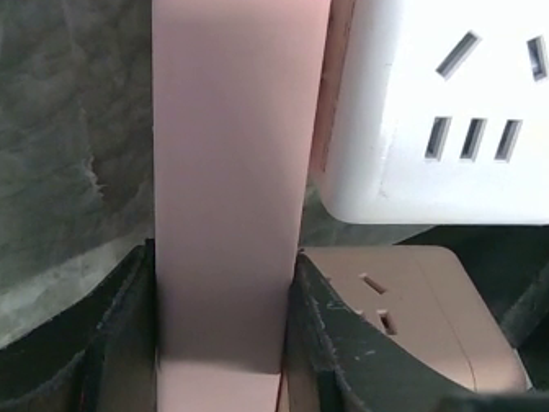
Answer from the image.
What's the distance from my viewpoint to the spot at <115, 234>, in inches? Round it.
6 inches
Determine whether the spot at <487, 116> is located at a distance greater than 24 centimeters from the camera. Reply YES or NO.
NO
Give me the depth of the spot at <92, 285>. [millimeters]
161 millimeters
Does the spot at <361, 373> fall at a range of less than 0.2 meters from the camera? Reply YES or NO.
YES
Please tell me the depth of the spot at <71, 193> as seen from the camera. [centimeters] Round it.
14 centimeters
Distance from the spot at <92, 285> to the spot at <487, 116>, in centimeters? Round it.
10 centimeters
